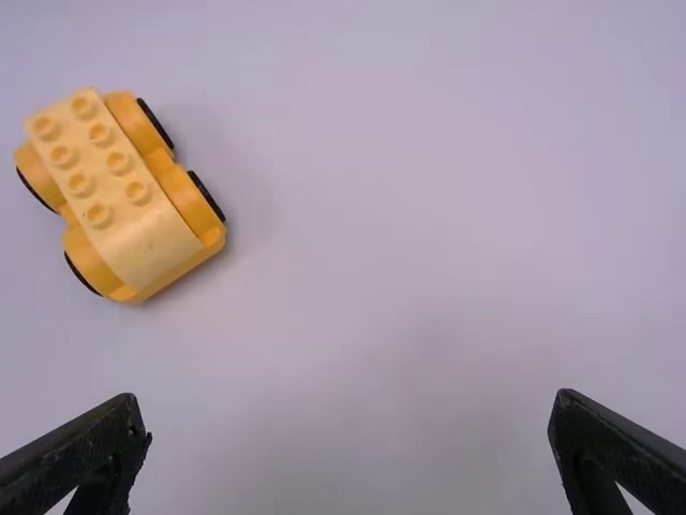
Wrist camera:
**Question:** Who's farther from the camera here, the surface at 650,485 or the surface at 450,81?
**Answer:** The surface at 450,81

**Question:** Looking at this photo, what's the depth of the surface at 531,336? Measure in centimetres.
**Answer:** 18 cm

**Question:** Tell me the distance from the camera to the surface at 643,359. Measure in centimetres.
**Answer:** 18 cm

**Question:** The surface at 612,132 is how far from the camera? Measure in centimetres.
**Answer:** 21 cm

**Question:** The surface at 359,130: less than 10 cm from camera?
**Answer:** Nope

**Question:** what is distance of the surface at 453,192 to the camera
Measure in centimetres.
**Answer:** 20 cm

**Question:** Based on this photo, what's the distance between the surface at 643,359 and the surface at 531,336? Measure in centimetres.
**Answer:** 5 cm

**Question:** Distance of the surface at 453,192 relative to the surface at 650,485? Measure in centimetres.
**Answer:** 16 cm

